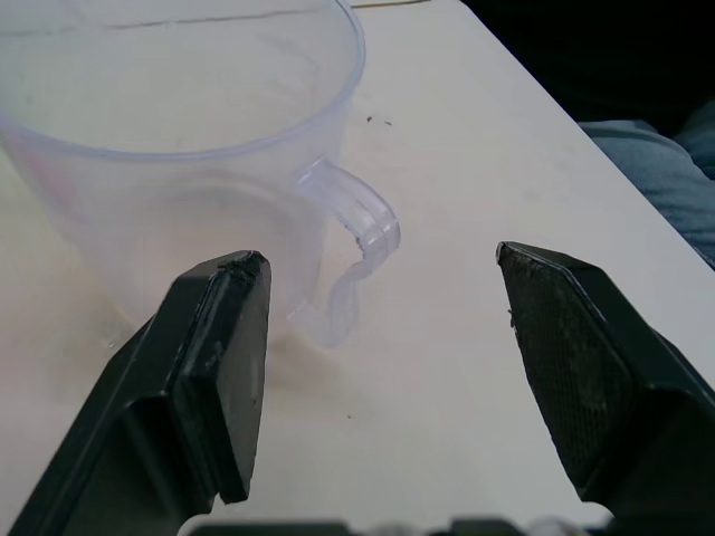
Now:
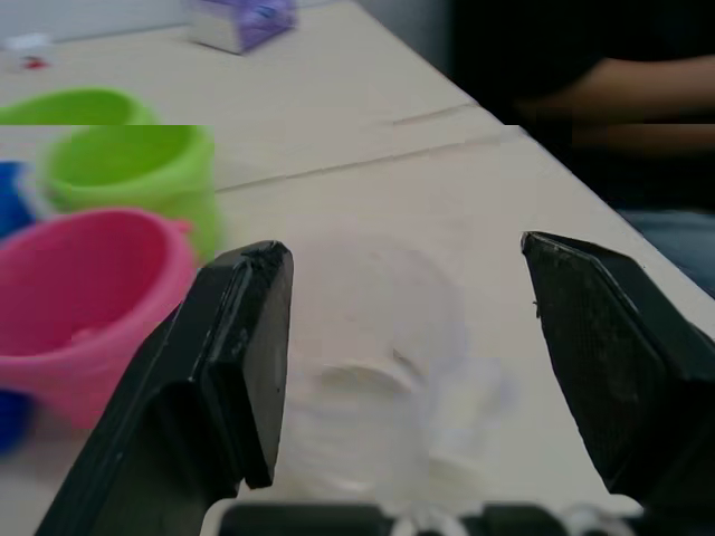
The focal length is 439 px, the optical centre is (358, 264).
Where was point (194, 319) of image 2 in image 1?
on the gripper
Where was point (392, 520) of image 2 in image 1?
on the gripper
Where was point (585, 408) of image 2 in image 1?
on the gripper
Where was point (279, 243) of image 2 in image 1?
on the gripper
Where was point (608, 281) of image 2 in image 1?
on the gripper
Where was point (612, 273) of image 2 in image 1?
on the gripper
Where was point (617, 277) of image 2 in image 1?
on the gripper
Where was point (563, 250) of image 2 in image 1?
on the gripper
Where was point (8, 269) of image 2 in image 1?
out of view
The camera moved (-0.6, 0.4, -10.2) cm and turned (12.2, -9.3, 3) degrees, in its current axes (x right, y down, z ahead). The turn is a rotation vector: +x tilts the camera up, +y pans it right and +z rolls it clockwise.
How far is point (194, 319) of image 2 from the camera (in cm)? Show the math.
Same point in image 1: it moves with the camera, so can't triangulate
Estimated depth ≈ 6.3 cm
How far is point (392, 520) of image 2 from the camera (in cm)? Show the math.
Same point in image 1: it moves with the camera, so can't triangulate
Estimated depth ≈ 4.4 cm
